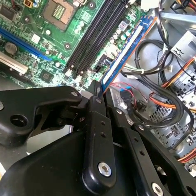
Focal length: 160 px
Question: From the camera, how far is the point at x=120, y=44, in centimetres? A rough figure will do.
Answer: 28

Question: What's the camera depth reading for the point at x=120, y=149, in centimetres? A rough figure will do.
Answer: 9

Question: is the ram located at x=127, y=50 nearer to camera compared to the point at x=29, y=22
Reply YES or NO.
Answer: YES

